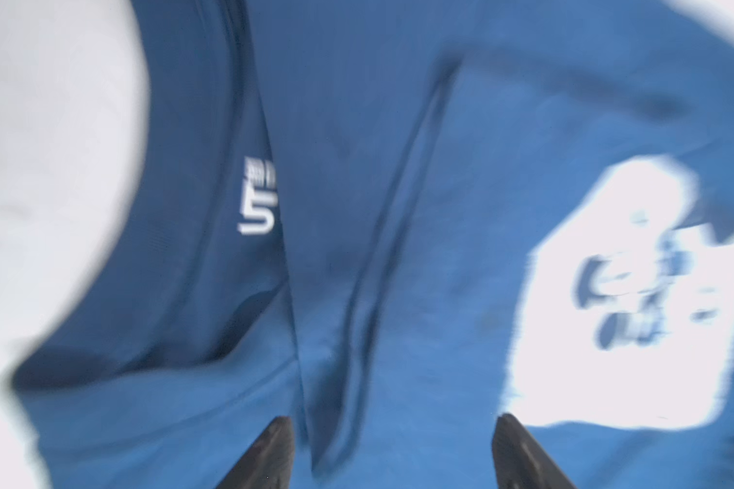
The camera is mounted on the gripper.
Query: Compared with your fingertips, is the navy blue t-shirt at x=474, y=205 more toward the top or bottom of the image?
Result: Top
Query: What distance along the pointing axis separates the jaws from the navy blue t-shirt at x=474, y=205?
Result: 7.3 cm
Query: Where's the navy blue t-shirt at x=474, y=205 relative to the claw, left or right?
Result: Right
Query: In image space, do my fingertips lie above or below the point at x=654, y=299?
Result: Below
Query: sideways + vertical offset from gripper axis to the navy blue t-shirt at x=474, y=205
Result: 4.8 cm right, 3.1 cm up
